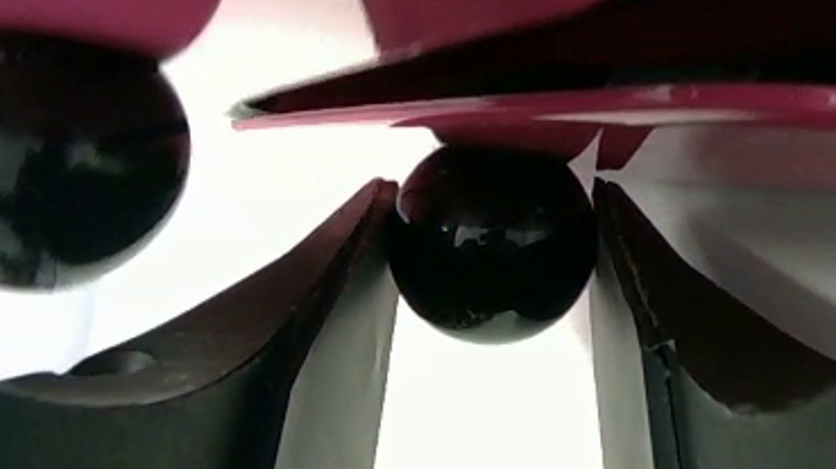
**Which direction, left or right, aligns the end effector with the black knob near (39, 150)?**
Should be left.

